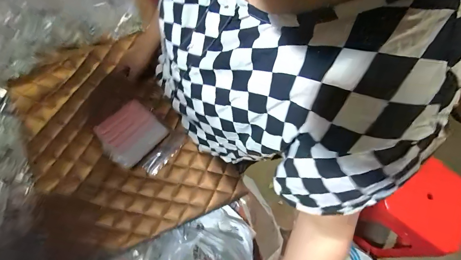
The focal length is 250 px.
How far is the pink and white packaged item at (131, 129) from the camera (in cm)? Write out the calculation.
Opposite edges: (106, 154), (153, 113)
Actual span ≈ 14.8 cm
Span in pixels = sqrt((153 - 106)^2 + (154 - 113)^2) = 62 px
Depth = focal length * actual span / span in pixels = 250 * 14.8 / 62 = 59.7 cm
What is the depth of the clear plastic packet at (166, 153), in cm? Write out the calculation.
Opposite edges: (145, 171), (184, 133)
Actual span ≈ 13.0 cm
Span in pixels = sqrt((184 - 145)^2 + (171 - 133)^2) = 54 px
Depth = focal length * actual span / span in pixels = 250 * 13.0 / 54 = 60.2 cm
